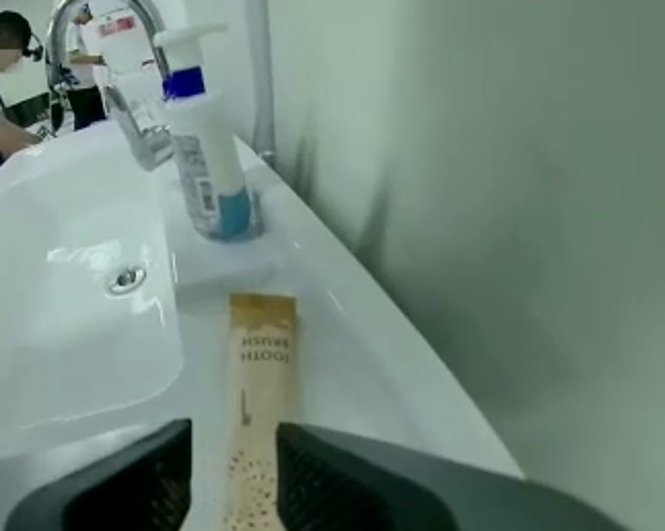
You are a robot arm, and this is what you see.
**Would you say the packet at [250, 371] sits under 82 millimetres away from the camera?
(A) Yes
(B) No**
B

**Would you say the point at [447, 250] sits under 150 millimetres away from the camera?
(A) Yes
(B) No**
B

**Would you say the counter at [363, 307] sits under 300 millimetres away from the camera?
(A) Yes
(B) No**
A

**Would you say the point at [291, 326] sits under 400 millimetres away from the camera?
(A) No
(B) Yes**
B

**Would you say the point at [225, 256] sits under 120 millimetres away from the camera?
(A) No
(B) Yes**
A

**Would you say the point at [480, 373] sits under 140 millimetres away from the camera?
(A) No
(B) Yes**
A

